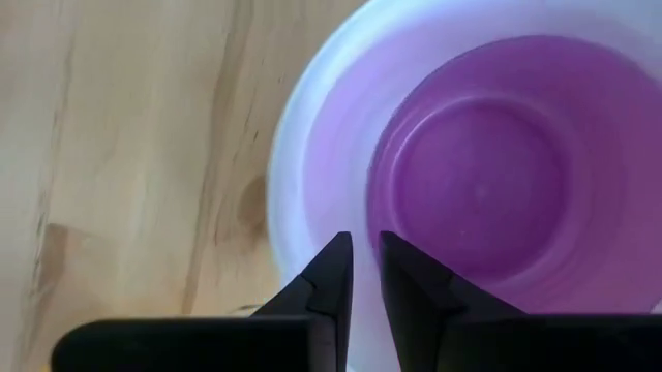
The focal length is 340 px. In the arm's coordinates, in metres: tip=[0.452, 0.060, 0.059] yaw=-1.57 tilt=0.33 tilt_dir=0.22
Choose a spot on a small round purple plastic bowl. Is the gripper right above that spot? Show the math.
Small round purple plastic bowl: pixel (470, 134)
Where the gripper would land: (363, 225)
Gap right in the picture ≈ 0.049 m
Gap up in the picture ≈ 0.042 m
Picture right, in the arm's axes = (cos(yaw), sin(yaw)) = (cos(-1.57), sin(-1.57)) = (0.001, -1.000)
Picture up, in the arm's axes = (-sin(yaw), cos(yaw)) = (1.000, 0.001)
Move = gap right · picture right + gap up · picture up = 0.049 · (0.001, -1.000) + 0.042 · (1.000, 0.001) = (0.042, -0.049) m
Target = tip + move = (0.452, 0.060) + (0.042, -0.049) = (0.494, 0.011) m
Length of the move = √(0.042² + (-0.049)²) = 0.065 m
Lined up (within 0.02 m)? 0.065 ≥ 0.02, so no
